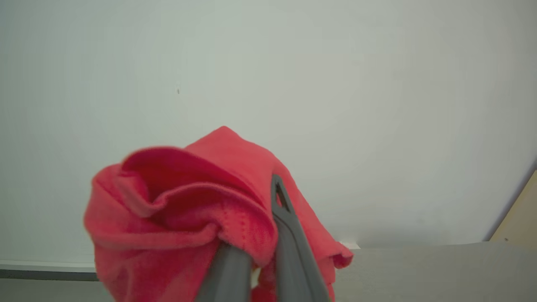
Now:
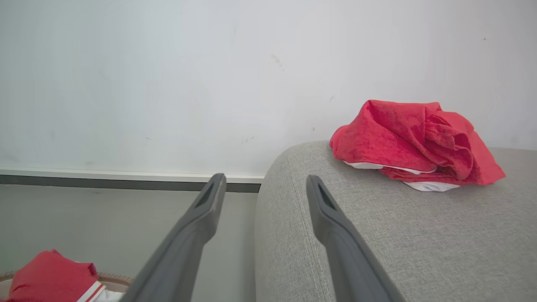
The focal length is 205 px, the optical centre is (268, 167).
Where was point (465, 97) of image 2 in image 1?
[390, 195]
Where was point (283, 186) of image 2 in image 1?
out of view
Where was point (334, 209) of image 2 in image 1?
on the gripper
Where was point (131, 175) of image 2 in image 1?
[48, 270]
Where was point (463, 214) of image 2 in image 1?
out of view
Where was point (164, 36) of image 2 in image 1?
[87, 144]
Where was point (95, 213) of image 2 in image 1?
out of view
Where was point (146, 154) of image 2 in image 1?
[65, 249]
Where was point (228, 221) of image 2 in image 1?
out of view
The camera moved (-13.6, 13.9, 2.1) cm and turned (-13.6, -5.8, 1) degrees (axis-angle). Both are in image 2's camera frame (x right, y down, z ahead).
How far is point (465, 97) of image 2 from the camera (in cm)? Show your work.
In image 1: (390, 195)
Lens distortion: too large to triangulate
Estimated depth ≈ 56.9 cm
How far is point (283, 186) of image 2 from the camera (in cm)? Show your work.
In image 1: out of view, so can't triangulate
Estimated depth ≈ 29.7 cm
